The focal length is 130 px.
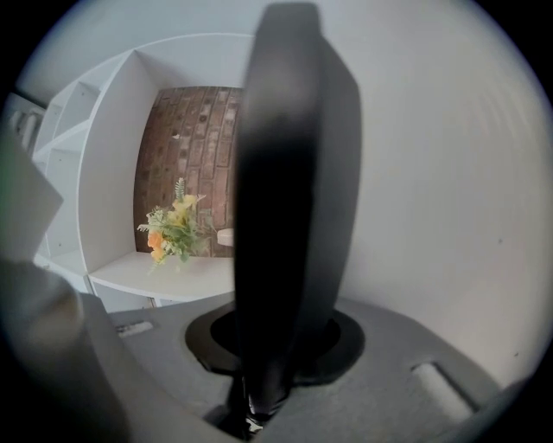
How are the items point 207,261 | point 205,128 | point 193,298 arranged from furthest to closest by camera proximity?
1. point 205,128
2. point 207,261
3. point 193,298

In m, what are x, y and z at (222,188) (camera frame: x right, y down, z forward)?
(-0.234, -0.144, 0.510)

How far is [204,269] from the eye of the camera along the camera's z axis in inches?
13.54

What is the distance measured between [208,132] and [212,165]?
157mm

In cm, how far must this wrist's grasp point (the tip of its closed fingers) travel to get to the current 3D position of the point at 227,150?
57.1

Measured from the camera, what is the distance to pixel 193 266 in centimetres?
35.3

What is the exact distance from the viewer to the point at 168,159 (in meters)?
0.428

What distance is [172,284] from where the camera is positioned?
244 millimetres

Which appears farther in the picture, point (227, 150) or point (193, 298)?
point (227, 150)

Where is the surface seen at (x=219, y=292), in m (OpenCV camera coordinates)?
(-0.131, 0.153, 0.252)

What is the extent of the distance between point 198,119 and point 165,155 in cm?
21.3

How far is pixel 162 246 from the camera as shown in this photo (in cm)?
21.6

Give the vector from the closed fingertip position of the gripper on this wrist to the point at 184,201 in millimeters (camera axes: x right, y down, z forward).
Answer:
(-263, -115, 218)

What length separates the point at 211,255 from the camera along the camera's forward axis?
1.720ft

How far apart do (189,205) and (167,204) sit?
0.284m

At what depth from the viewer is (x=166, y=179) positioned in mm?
438

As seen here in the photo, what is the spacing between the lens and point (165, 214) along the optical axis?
0.246 m

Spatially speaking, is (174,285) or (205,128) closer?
(174,285)

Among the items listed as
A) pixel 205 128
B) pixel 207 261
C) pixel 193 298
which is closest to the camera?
pixel 193 298

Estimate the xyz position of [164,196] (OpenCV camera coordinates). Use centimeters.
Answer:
(-48.1, -11.0, 44.4)

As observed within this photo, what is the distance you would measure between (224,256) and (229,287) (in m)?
0.291

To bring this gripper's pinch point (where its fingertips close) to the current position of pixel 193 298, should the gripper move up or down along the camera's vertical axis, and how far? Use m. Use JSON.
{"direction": "down", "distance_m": 0.106}

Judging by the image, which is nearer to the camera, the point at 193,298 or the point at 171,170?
the point at 193,298

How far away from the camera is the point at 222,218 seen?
524mm

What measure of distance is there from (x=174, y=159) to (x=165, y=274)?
0.462 meters

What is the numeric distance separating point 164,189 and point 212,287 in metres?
0.470
